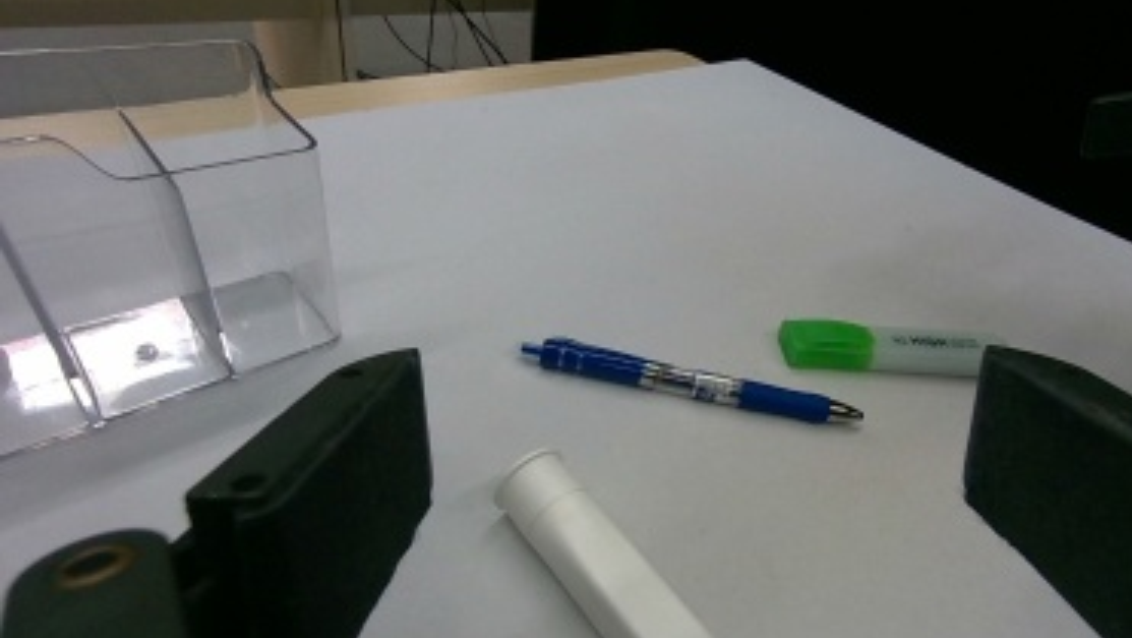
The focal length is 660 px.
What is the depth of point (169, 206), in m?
0.198
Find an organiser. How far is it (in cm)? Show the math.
Pixel: (169, 291)
Edge pixels: (151, 47), (171, 394)
Span in the image = √((171 − 151)² + (394 − 47)²) = 348 px
True span ≈ 12.1 cm
Distance = focal length × true span / span in the image = 660 × 12.1 / 348 = 22.9 cm
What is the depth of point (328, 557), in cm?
6.9
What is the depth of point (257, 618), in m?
0.061
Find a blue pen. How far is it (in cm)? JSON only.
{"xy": [562, 355], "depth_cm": 27.6}
